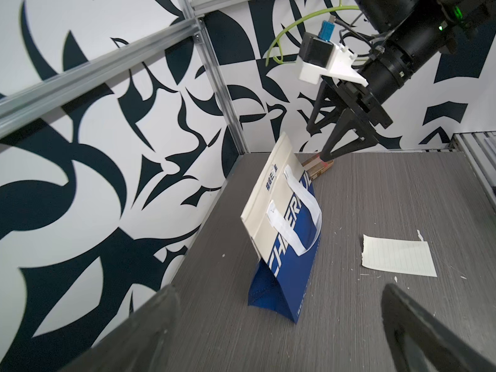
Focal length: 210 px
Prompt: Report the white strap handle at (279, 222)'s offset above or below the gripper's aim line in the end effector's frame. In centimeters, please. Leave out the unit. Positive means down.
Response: 11.1

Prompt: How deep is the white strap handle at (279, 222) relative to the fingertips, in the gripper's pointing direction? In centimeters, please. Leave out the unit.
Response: 19.2

